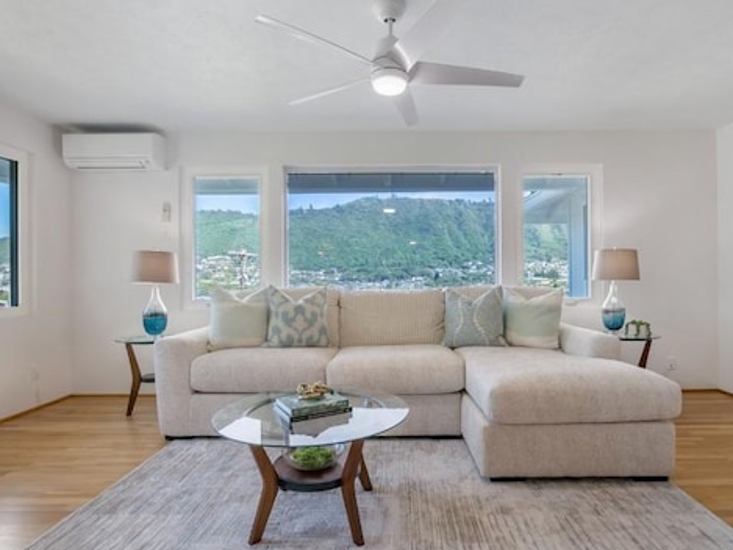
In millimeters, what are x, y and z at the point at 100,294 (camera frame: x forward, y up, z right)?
(4235, -183, -2397)

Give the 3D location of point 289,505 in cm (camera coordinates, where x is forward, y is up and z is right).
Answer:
(207, -106, -35)

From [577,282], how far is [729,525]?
2.61m

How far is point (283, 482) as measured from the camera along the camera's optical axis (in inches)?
72.3

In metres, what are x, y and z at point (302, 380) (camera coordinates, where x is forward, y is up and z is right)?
(2.94, -0.69, -0.41)

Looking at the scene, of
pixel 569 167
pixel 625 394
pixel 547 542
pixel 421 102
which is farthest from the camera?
pixel 569 167

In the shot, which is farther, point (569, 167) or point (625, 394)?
point (569, 167)

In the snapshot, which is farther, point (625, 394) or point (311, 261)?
point (311, 261)

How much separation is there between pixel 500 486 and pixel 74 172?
14.4 feet

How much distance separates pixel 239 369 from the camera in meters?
2.98

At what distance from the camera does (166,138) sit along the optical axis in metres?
4.27

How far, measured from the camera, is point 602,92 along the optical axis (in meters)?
3.22

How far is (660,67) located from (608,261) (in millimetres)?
1458

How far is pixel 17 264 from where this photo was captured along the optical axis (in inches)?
149

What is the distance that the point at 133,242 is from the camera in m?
4.25

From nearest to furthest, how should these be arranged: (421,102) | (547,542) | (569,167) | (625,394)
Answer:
1. (547,542)
2. (625,394)
3. (421,102)
4. (569,167)

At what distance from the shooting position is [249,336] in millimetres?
3386

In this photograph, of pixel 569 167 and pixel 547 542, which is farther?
pixel 569 167

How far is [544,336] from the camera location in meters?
3.32

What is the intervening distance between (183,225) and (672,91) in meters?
4.14

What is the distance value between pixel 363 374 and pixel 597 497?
145cm

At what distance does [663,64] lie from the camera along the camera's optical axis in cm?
276

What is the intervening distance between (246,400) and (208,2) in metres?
1.95
